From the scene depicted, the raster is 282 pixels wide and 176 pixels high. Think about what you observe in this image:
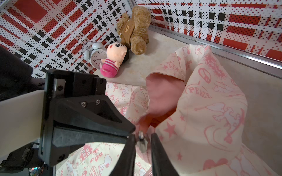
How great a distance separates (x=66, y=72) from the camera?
12.0 cm

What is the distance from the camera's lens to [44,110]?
112 millimetres

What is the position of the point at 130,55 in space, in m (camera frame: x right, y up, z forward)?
(-0.063, 0.159, 0.538)

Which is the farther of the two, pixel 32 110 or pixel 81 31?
pixel 81 31

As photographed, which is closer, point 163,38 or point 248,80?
point 248,80

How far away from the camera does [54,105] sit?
103mm

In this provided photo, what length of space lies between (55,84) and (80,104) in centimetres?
3.7

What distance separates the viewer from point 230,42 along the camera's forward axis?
1.103ft

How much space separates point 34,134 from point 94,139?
73mm

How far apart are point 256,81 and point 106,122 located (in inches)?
13.98

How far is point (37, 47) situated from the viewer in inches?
18.77

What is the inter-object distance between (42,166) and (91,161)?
25.2cm

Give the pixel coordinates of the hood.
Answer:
(198, 91)

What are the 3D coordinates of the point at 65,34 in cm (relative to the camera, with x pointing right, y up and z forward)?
(-39.4, 25.0, 50.5)

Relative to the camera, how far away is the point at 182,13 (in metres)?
0.404

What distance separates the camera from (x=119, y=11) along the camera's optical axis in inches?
22.88

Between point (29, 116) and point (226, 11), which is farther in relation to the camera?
point (226, 11)

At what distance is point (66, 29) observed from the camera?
50.0 cm
